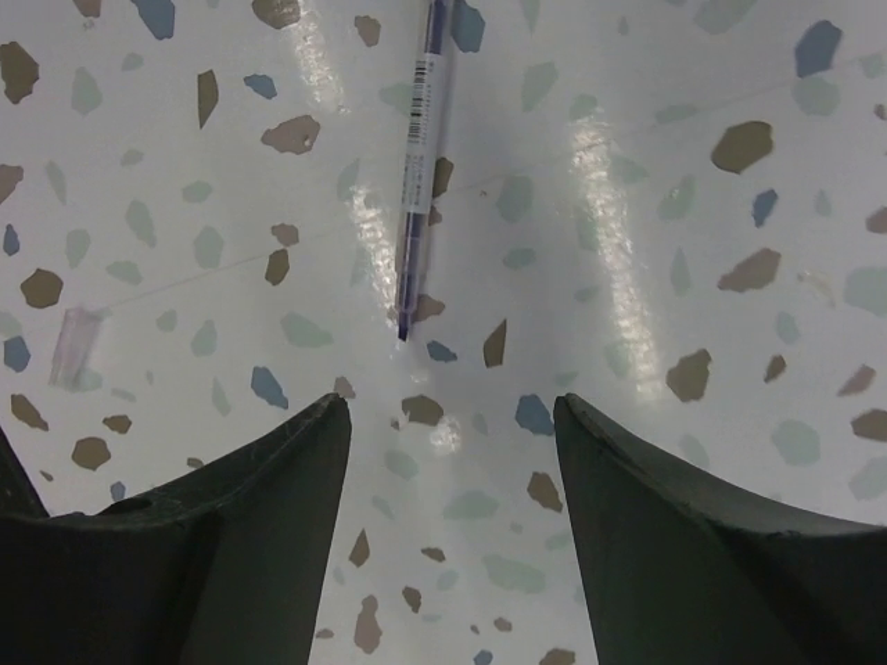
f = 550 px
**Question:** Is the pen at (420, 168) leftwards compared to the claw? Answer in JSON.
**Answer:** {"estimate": true}

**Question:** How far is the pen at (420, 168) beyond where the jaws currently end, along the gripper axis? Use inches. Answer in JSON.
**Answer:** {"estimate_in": 3.2}

